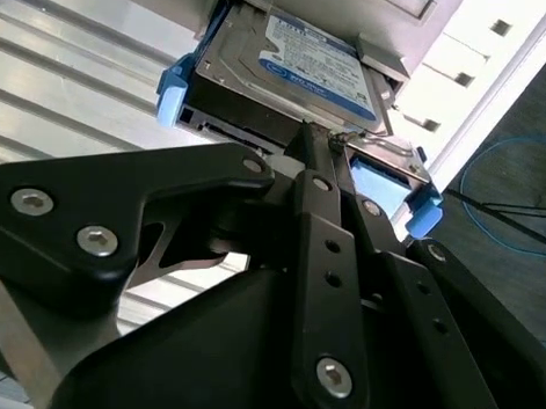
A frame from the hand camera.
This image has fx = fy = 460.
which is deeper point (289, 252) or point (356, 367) Point (289, 252).
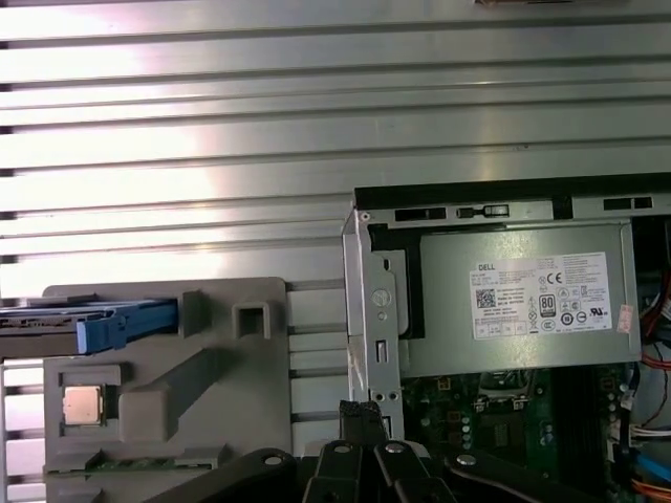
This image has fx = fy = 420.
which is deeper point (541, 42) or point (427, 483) Point (541, 42).
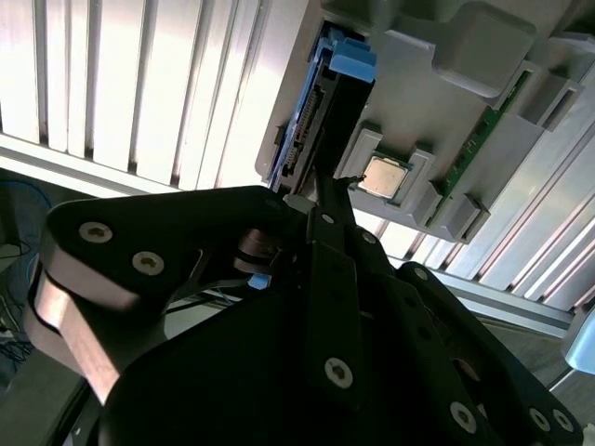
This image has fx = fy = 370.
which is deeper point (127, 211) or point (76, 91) Point (76, 91).
